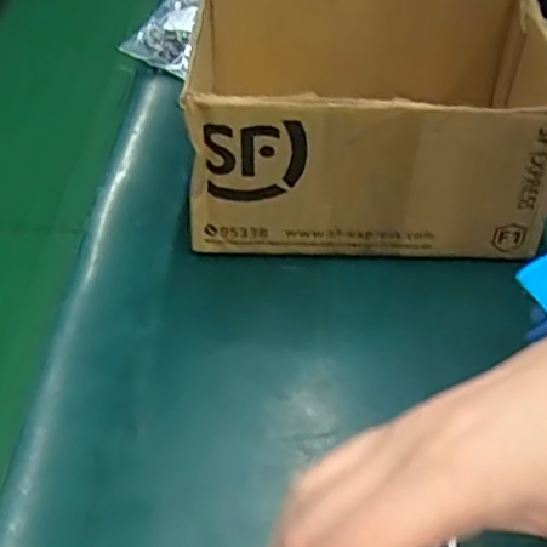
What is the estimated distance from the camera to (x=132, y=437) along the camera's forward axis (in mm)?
355

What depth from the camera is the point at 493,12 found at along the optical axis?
19.44 inches

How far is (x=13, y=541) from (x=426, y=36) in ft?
1.275

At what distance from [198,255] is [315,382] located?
4.29 inches

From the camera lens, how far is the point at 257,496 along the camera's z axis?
1.103ft

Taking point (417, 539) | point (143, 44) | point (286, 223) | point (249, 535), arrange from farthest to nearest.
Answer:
point (143, 44), point (286, 223), point (249, 535), point (417, 539)

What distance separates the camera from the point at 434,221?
42.1 cm

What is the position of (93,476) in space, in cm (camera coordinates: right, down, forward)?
(-7.7, 8.7, 33.9)

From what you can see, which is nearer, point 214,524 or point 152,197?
point 214,524

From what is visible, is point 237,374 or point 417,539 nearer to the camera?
point 417,539

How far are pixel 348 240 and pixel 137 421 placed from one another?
152 millimetres

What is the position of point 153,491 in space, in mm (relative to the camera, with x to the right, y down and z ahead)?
(-52, 94, 337)

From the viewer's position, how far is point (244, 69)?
1.779ft

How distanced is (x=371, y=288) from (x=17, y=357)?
7.49 inches

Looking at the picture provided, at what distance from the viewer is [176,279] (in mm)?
433

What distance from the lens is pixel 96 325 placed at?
15.87 inches

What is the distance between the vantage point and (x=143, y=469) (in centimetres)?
34.4

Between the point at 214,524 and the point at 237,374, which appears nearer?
the point at 214,524

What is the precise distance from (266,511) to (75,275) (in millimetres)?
177

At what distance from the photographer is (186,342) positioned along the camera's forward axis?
0.402 m

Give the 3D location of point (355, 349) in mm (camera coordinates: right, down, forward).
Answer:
(43, 39, 399)

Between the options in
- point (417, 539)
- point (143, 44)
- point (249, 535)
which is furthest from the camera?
point (143, 44)

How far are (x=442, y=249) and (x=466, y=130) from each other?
8.0 centimetres
